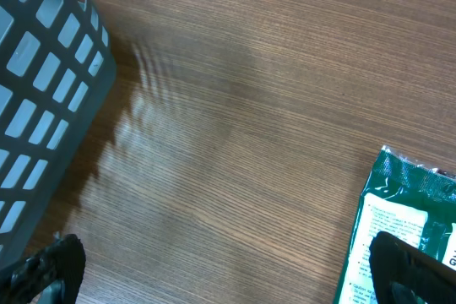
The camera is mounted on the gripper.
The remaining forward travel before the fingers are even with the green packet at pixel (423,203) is 12.2 cm.
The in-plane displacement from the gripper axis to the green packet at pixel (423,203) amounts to 17.0 cm to the right and 7.2 cm down.
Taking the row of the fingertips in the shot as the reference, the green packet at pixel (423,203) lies above it.
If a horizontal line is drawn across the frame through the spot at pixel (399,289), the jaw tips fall above it.
